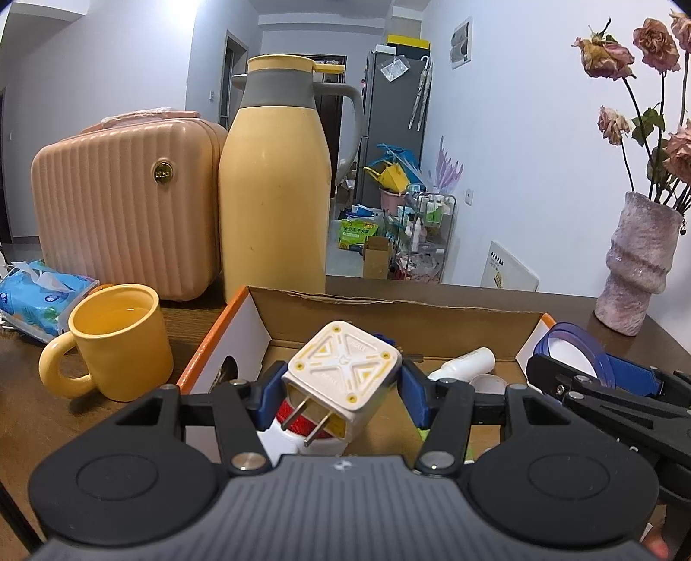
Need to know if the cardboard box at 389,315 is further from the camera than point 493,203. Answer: nope
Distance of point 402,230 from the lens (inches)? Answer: about 84.8 inches
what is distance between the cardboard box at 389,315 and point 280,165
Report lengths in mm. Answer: about 193 millimetres
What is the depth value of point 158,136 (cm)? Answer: about 28.2 centimetres
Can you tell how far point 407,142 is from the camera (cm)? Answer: about 261.9 centimetres
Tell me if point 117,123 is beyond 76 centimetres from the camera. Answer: nope
